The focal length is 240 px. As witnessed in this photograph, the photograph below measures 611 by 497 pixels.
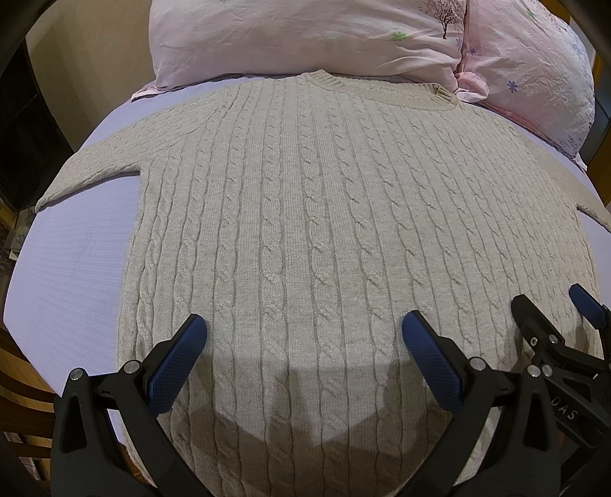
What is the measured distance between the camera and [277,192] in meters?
0.151

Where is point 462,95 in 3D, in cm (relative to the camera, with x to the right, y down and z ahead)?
(26.6, -26.1, 26.1)

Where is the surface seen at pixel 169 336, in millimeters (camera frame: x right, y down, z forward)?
(-70, 44, 103)

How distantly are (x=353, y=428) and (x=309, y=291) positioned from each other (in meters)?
0.073

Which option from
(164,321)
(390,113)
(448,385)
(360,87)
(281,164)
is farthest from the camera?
(360,87)

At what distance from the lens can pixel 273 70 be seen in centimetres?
26.4

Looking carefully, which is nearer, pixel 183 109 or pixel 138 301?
pixel 138 301

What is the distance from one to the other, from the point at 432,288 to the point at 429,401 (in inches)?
2.47

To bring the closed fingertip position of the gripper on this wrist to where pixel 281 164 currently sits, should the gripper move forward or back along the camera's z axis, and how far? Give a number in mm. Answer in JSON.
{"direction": "forward", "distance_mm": 36}

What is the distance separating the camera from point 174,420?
0.082 metres

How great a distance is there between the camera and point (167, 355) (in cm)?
7.0

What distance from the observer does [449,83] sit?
249mm

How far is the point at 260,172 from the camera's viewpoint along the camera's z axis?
0.160 m

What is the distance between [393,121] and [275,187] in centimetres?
15.1

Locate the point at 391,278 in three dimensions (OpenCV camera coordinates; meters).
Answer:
(0.048, 0.015, 0.121)

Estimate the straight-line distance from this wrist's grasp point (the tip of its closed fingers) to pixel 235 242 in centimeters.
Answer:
5.6

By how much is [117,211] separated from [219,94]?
0.196 metres

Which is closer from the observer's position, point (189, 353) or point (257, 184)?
point (189, 353)

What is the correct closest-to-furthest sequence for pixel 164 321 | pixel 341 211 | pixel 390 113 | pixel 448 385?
1. pixel 448 385
2. pixel 164 321
3. pixel 341 211
4. pixel 390 113

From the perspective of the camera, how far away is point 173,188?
151 mm

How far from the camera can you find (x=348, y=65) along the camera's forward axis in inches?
10.01

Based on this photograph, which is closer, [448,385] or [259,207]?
[448,385]

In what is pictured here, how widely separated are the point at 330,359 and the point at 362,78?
1.183 ft

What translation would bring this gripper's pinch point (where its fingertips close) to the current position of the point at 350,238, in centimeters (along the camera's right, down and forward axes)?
(2.7, -4.2, 0.3)

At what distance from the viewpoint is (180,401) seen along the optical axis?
0.289ft

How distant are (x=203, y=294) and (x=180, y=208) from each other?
6.5 cm

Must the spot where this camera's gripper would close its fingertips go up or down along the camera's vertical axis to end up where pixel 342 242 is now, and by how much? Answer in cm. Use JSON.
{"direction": "up", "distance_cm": 4.0}
